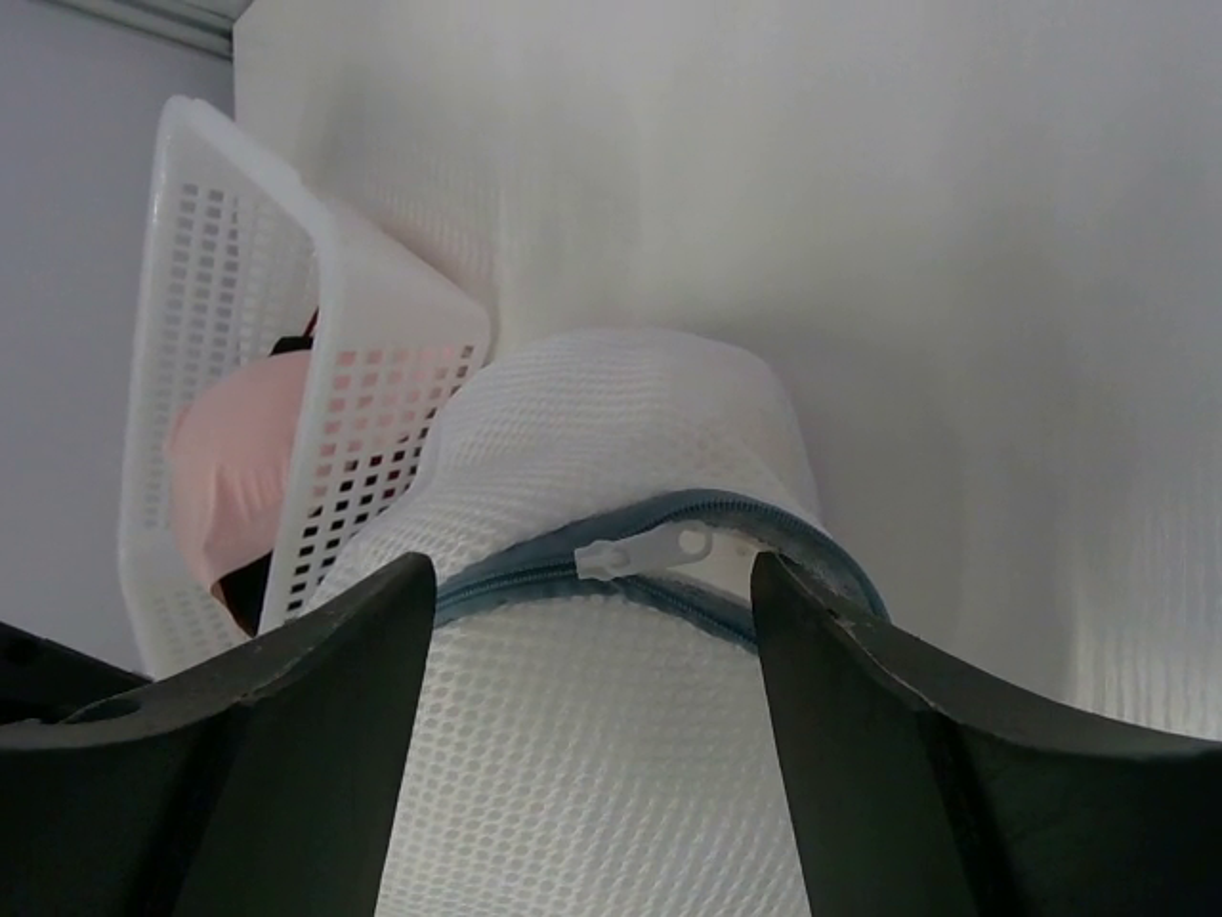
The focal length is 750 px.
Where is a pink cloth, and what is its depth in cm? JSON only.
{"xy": [231, 440], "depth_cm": 38.6}
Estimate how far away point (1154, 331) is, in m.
0.18
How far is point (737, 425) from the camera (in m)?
0.18
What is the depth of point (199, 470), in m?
0.39
